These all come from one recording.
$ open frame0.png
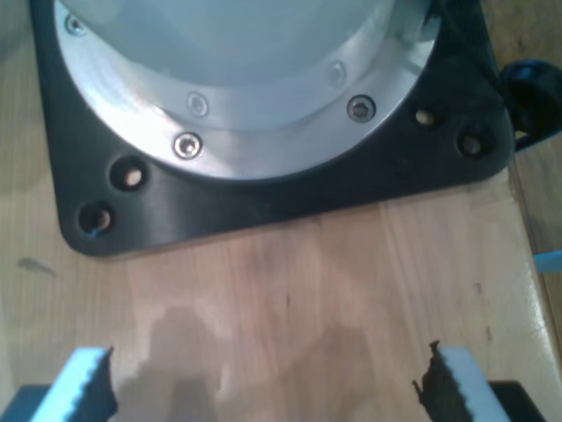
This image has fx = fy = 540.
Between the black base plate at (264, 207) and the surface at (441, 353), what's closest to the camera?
The surface at (441, 353).
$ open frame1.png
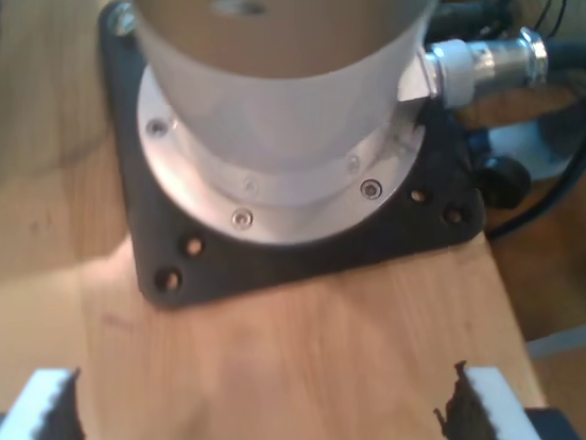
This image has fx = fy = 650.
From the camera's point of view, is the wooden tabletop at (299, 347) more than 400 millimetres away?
No.
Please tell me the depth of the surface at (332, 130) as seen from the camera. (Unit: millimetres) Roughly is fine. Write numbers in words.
One hundred seventy-six millimetres.
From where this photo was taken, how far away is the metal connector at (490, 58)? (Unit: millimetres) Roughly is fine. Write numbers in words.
Two hundred forty-nine millimetres.
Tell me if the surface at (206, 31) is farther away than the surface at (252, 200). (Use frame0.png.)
No.
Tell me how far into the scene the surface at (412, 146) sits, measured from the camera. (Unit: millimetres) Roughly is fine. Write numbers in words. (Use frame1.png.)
Two hundred fifty-four millimetres.
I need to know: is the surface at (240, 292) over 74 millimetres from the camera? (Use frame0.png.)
Yes.
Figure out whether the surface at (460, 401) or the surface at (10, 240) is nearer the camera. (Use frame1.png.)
The surface at (460, 401).
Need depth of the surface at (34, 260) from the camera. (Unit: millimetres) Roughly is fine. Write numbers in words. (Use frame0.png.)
One hundred seventy-nine millimetres.
